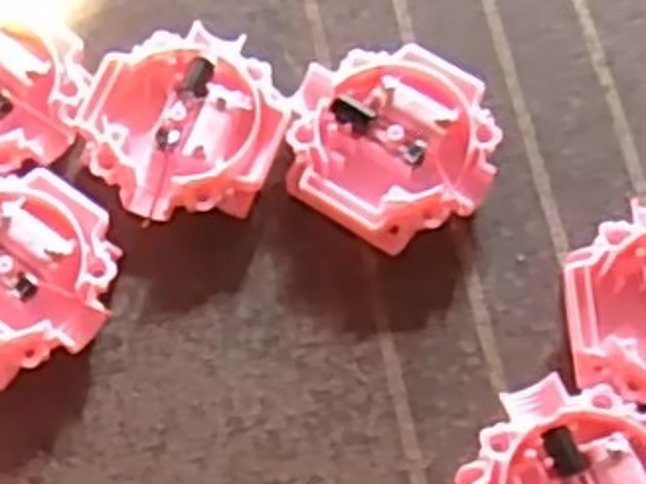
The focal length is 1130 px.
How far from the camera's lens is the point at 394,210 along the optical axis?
0.950ft

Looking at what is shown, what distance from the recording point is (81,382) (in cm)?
27.7

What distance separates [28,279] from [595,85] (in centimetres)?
16.3

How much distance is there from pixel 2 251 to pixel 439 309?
0.111 meters

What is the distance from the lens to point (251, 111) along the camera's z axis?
29.8 cm

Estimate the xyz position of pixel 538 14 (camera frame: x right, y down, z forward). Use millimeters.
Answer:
(60, -64, 331)

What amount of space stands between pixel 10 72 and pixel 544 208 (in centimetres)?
14.6

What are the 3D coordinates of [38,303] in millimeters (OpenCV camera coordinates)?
(-71, 15, 275)

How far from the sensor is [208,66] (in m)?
0.302

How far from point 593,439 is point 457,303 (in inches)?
1.94

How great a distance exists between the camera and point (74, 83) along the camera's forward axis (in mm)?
300

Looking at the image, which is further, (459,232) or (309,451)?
(459,232)

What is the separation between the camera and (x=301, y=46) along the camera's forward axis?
0.323 meters

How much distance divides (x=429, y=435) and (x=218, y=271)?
6.8 centimetres

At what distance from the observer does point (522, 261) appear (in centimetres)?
29.8

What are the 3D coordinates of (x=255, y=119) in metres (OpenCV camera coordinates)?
(-0.018, -0.032, 0.298)

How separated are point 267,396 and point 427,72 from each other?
9.5cm

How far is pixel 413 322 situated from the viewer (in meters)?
0.289

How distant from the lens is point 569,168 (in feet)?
1.015
